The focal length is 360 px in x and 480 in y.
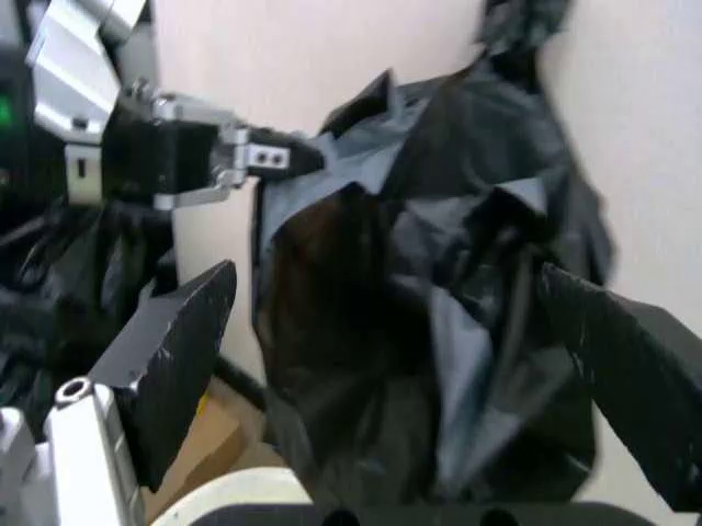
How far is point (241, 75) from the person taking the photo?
1.763ft

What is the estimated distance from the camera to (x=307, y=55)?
18.40 inches

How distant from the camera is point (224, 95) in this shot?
0.57 meters

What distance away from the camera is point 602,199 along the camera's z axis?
0.33 meters

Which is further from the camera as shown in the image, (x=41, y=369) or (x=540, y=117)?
(x=41, y=369)

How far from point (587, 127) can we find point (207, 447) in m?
0.65

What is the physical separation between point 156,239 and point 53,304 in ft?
0.77

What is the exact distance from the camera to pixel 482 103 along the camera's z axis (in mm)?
318

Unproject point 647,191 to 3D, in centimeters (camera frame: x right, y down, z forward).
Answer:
(26.4, -4.8, 31.0)

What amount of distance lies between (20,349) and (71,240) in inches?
6.05

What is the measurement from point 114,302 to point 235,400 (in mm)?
271

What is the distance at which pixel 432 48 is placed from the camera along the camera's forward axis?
0.38 m

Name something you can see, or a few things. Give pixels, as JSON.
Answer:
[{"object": "bag", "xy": [440, 329]}]

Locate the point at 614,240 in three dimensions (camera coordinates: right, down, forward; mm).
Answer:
(250, -17, 329)

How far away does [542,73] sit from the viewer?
0.33 m

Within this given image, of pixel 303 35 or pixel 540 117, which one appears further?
pixel 303 35

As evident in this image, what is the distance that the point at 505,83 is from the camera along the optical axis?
1.040ft

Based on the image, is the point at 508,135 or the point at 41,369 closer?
the point at 508,135
